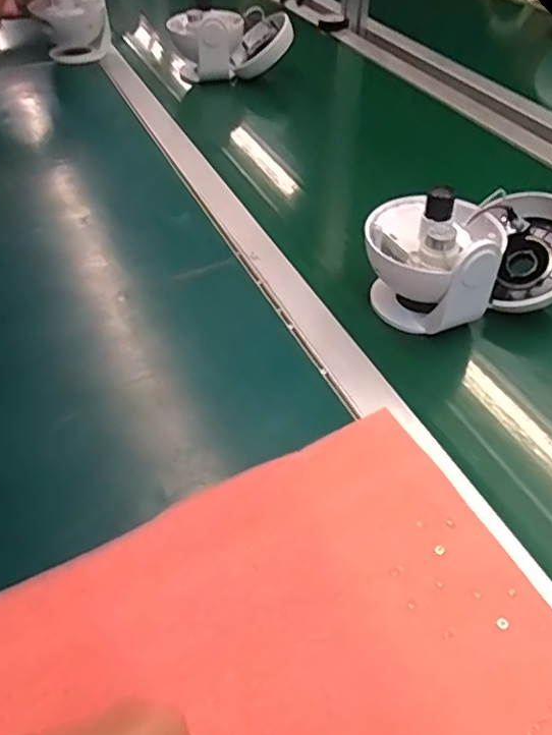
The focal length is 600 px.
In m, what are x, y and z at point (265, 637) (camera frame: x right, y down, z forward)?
(-0.006, 0.152, 0.339)

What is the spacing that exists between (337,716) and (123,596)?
0.448 feet

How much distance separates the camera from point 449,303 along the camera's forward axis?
1.627 feet

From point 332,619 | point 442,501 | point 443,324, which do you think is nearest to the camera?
point 332,619

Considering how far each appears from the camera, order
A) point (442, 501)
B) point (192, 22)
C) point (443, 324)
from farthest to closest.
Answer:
point (192, 22) > point (443, 324) > point (442, 501)

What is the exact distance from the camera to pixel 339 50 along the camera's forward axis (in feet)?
3.933

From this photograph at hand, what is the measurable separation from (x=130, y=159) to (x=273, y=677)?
668 millimetres

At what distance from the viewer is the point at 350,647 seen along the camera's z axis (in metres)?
0.334

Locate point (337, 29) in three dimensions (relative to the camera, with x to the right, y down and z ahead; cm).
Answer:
(11.9, -65.3, 115.4)

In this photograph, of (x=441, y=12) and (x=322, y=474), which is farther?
(x=441, y=12)

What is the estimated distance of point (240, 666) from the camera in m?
0.329

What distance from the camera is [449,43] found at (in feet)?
5.446

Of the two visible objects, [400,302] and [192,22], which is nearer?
[400,302]

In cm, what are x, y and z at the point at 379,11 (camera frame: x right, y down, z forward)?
(28.3, -97.3, 163.1)

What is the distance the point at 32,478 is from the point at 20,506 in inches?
0.81

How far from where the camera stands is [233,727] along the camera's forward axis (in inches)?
12.12

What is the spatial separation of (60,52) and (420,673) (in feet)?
3.568

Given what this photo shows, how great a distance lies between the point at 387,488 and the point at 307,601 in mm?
95

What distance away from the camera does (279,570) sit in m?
0.365

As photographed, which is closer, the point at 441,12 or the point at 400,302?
the point at 400,302

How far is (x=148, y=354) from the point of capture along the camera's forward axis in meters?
0.536

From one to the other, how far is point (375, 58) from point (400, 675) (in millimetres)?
1047

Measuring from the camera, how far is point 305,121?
1.352 metres
